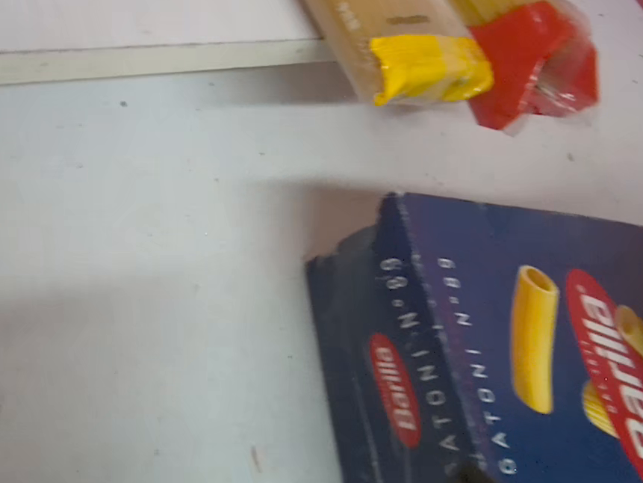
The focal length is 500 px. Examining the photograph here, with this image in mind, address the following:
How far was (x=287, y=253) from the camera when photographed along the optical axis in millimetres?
266

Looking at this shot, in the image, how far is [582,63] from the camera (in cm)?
29.9

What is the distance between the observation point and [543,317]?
9.57 inches

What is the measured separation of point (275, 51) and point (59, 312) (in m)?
0.145

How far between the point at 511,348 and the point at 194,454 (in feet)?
0.430

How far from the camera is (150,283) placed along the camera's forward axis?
216 mm

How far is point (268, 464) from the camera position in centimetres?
21.8

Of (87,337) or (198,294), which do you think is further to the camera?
(198,294)

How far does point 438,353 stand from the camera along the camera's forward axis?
0.198 m

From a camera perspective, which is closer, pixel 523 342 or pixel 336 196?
pixel 523 342

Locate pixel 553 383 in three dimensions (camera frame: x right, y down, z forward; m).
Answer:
(0.085, 0.051, 0.229)

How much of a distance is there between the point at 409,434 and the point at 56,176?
177 mm

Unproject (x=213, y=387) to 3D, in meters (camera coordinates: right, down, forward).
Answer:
(-0.047, 0.059, 0.216)

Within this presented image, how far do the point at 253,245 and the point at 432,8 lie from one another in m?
0.134

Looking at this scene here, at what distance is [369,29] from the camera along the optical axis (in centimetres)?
22.4

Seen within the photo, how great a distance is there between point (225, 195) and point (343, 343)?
0.089 meters

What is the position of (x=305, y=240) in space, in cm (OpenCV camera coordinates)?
(-1.1, -0.1, 27.6)

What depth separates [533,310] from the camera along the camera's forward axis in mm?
241

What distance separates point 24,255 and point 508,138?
357 mm

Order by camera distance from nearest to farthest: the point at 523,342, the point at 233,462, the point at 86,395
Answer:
the point at 86,395 < the point at 233,462 < the point at 523,342

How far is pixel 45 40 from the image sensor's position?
0.158m

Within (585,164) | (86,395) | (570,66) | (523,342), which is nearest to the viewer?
(86,395)
